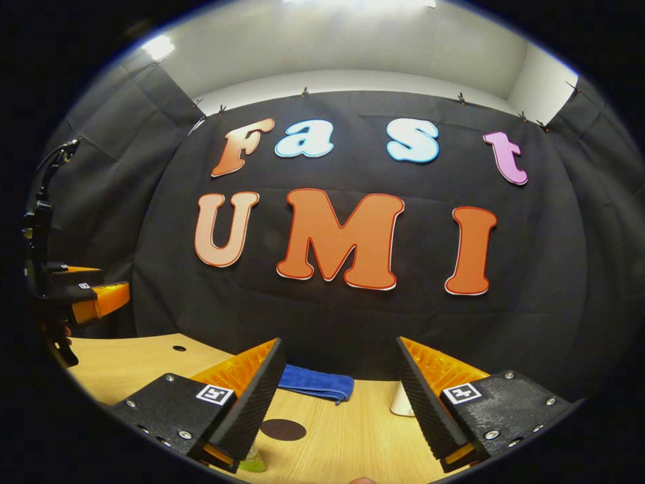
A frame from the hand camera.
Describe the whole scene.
A wide fisheye view shows two black and orange gripper fingers reaching over a table with a few items on it. Behind it, colourful letters are fixed to a black backdrop. Another black and orange device is visible at the left edge.

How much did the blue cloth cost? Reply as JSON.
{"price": null, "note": "can't tell from the photo"}

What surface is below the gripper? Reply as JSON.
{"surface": "table", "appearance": "light wood"}

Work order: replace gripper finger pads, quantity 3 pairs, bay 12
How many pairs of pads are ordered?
3 pairs

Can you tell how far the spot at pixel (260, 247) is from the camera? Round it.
0.64m

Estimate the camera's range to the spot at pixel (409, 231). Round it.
0.55m

